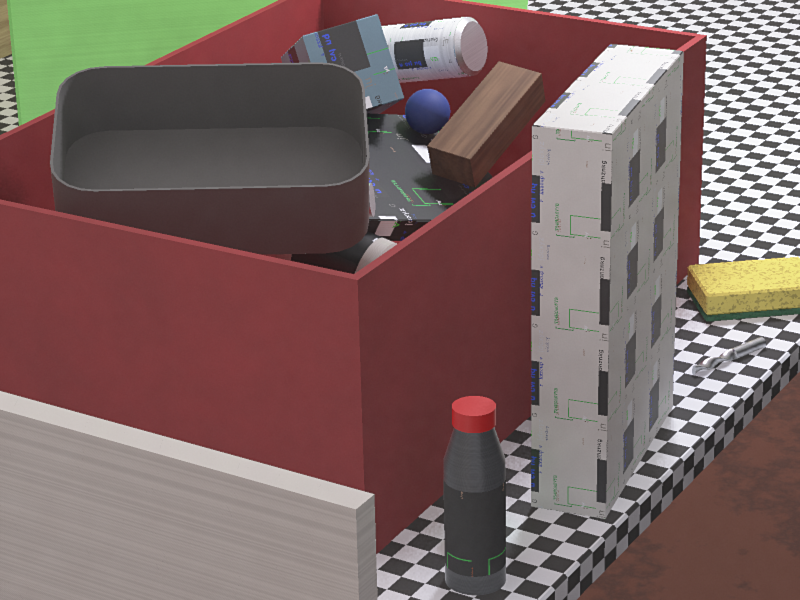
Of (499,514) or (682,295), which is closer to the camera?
(499,514)

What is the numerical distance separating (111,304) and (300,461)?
181mm

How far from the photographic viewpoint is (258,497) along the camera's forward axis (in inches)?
52.03

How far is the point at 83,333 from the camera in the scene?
1.670 meters

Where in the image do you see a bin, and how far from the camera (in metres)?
(217, 149), 1.825 metres

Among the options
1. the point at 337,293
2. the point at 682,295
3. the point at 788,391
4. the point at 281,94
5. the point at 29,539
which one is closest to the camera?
the point at 29,539

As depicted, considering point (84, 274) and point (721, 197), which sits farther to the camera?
point (721, 197)

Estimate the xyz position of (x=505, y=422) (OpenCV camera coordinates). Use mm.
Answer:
(83, 96, 1776)

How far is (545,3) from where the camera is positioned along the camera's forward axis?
9.333 feet

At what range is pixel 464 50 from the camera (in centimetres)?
202.5

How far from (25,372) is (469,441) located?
38.2 cm

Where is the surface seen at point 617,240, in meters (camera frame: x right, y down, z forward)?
(0.152, -0.042, 1.590)

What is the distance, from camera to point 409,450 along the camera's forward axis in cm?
163.9

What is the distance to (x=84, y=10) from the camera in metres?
2.251

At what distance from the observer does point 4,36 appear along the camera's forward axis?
2.688 metres

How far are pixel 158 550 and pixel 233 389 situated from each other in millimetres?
252

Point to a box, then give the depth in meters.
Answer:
(604, 276), 1.584 meters

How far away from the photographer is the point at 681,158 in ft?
6.553

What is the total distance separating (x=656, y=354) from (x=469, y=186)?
286mm
